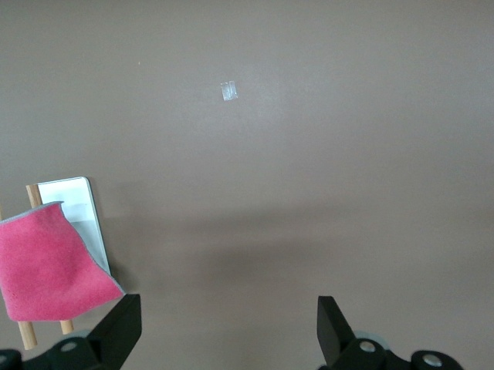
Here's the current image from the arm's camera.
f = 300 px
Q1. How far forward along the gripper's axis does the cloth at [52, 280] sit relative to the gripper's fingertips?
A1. Around 28.0 cm to go.

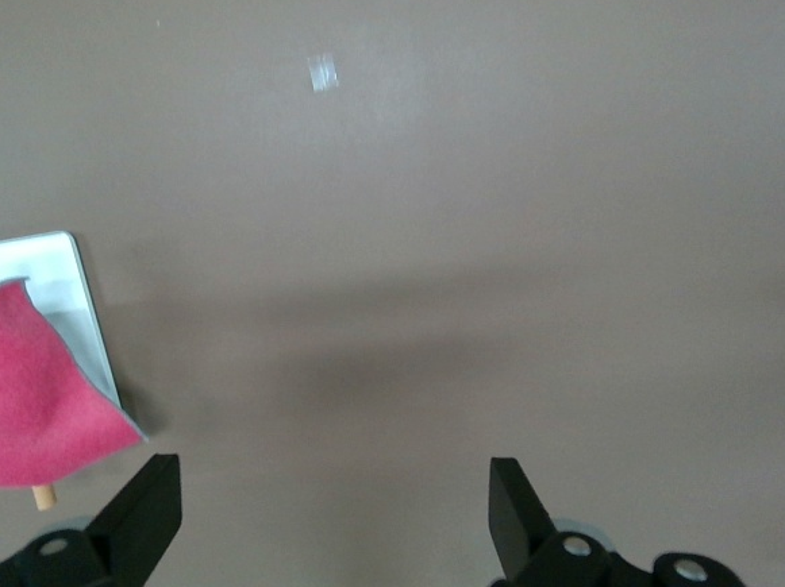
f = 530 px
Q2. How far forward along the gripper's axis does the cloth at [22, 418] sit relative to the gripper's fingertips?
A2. Around 27.9 cm to go.

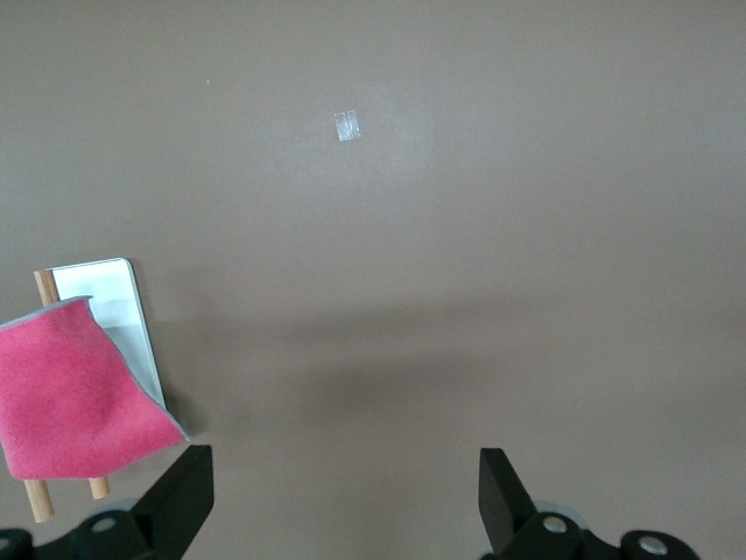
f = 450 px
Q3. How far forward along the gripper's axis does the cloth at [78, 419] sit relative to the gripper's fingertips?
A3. Around 27.6 cm to go.

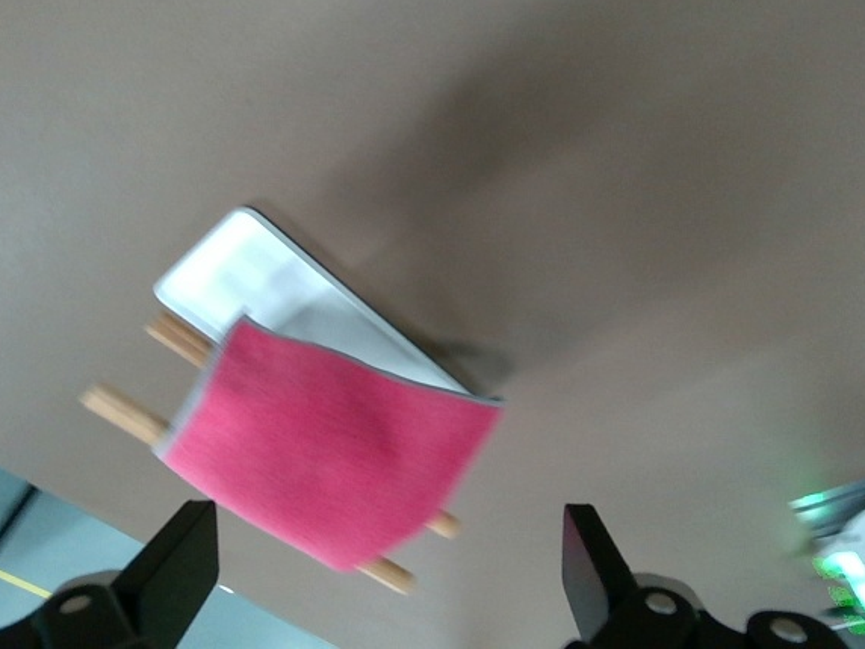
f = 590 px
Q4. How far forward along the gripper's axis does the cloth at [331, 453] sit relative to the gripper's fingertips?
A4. Around 17.9 cm to go.

